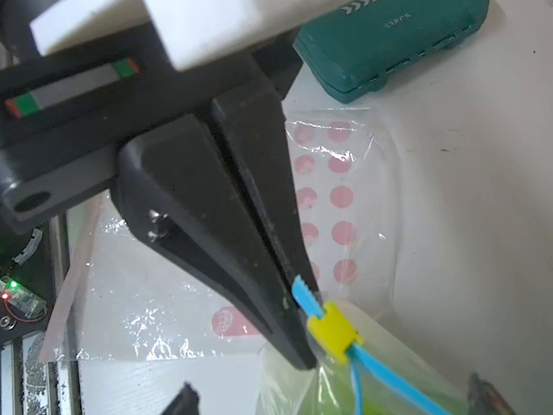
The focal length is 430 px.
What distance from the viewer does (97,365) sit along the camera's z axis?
17.57 inches

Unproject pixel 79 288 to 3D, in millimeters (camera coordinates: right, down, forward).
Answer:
(-199, 75, 479)

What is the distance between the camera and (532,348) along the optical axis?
396 millimetres

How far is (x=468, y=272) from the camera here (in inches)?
16.95

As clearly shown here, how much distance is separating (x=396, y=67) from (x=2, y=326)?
492 millimetres

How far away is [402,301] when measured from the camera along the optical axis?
42.9cm

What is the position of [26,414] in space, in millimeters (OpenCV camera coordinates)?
(-225, 175, 440)

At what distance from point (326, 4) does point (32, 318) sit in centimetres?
48.2

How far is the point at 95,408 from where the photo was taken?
431mm

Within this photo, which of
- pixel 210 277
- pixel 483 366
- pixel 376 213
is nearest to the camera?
pixel 210 277

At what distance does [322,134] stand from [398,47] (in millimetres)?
136

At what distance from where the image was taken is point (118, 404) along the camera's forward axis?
0.430m

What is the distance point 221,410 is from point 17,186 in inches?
14.12

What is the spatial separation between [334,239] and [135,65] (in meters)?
0.365

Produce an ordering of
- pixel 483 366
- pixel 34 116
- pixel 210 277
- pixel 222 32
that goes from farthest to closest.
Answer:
pixel 483 366 → pixel 210 277 → pixel 34 116 → pixel 222 32

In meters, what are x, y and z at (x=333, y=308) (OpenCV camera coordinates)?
(0.017, 0.026, 0.123)

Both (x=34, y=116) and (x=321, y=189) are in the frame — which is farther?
(x=321, y=189)

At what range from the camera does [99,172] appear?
0.120 m

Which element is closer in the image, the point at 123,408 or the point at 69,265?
the point at 123,408

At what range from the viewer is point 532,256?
1.408 feet

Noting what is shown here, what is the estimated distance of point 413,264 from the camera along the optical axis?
44.2 cm

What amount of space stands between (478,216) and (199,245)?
0.402m

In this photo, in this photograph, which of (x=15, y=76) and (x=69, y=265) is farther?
(x=69, y=265)
